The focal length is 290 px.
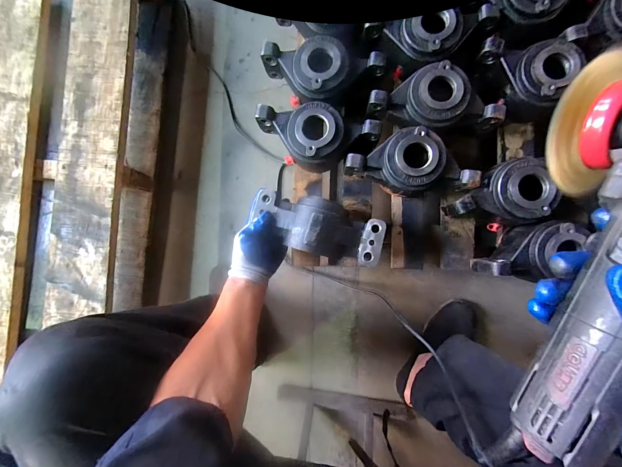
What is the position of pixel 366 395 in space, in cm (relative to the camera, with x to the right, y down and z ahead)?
(12.9, 38.0, 67.3)

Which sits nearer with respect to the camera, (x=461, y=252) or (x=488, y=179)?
(x=488, y=179)

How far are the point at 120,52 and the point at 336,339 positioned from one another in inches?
31.85

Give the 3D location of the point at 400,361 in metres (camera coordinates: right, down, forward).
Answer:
(0.207, 0.298, 0.667)

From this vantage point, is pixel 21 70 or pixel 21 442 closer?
pixel 21 442

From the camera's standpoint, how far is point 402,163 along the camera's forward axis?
19.29 inches

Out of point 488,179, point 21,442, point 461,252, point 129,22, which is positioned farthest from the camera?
point 129,22

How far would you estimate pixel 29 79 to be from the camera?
65.7 centimetres

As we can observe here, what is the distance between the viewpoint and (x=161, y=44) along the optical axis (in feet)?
2.428

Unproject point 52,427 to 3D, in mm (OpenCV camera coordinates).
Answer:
(-228, 171, 253)

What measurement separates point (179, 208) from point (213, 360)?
50.4 cm

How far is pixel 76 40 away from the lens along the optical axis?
628 millimetres

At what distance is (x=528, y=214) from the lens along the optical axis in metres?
0.479

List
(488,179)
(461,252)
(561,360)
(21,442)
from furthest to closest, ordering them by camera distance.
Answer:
(461,252) → (488,179) → (21,442) → (561,360)

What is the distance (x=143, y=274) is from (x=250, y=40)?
2.141 feet

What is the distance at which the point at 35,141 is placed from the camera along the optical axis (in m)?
0.669

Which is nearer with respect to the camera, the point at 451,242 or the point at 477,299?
the point at 451,242

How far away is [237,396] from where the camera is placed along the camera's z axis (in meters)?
0.325

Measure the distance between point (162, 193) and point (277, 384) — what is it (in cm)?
55.2

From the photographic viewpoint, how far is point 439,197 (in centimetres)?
58.7

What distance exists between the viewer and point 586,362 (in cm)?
19.1

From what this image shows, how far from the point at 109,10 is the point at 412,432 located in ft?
3.819

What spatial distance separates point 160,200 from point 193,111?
0.243m
